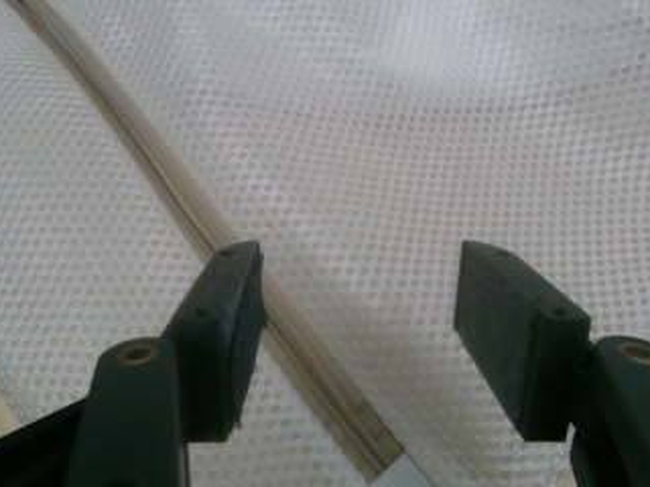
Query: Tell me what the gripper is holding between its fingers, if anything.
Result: The gripper isn't holding anything between its fingers.
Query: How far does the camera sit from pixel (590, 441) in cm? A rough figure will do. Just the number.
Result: 6
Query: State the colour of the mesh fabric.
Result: White or light grey
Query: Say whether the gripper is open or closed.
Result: The gripper is open.
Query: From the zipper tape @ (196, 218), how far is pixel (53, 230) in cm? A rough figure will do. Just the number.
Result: 5
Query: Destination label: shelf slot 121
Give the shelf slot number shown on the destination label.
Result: The destination label gives shelf slot 121.
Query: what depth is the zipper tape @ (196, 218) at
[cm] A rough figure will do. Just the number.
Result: 17
